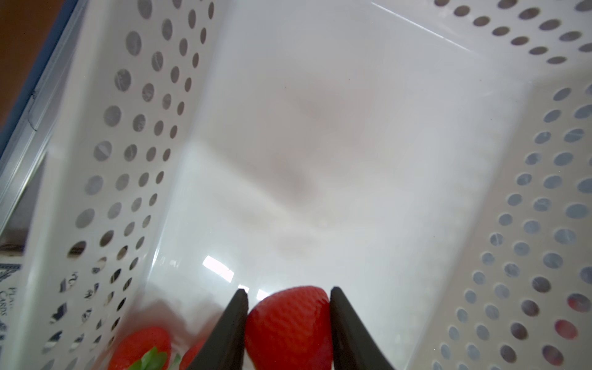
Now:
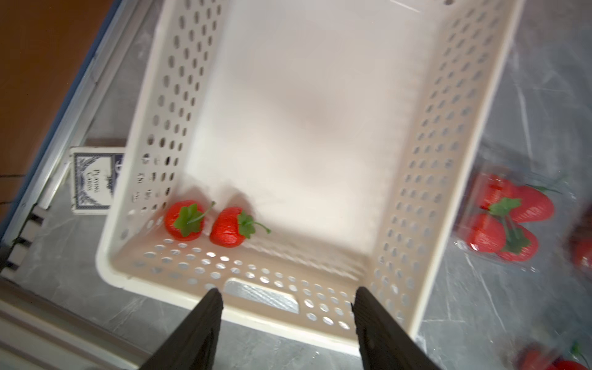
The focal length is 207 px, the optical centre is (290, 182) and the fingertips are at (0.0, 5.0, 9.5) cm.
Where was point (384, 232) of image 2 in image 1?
out of view
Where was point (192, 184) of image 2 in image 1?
[156, 296]
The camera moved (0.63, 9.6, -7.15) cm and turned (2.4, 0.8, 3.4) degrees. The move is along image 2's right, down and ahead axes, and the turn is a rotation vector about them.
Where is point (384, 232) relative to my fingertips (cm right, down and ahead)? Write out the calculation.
Same point in image 1: out of view, so can't triangulate
Depth ≈ 23.7 cm
Right of the camera ≈ 10.9 cm
Down from the camera ≈ 5.4 cm
From the fingertips = (right, down, depth) − fingertips = (10.9, 5.4, 23.7) − (0.0, 5.0, 9.5) = (10.9, 0.4, 14.2) cm
Is that point where the fingertips would close? no
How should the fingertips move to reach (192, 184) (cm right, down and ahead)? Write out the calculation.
Same point in image 1: (156, 296)
Lens distortion: small
With the camera's turn undone = (156, 296) rotated by (-2.4, -0.8, -3.4) degrees = (156, 317)
Shift in y = 317 − 184 = 133 px
Pixels from centre = 317 − 182 = 135 px
Depth = (focal length × move down − pixels from centre × move ahead) ÷ shift = (207 × 9.6 − 135 × (-7.15)) ÷ 133 = (1987.2 − (-965.25)) ÷ 133 = 2952.45 ÷ 133 = 22.2 cm
Right of the camera = (x − centre x) × depth ÷ focal length = (192 − 290) × 22.2 ÷ 207 = -10.5 cm
Down from the camera = (y − centre y) × depth ÷ focal length = (184 − 182) × 22.2 ÷ 207 = 0.2 cm
From the fingertips = (right, down, depth) − fingertips = (-10.5, 0.2, 22.2) − (0.0, 5.0, 9.5) = (-10.5, -4.8, 12.7) cm
Is that point where the fingertips would close? no
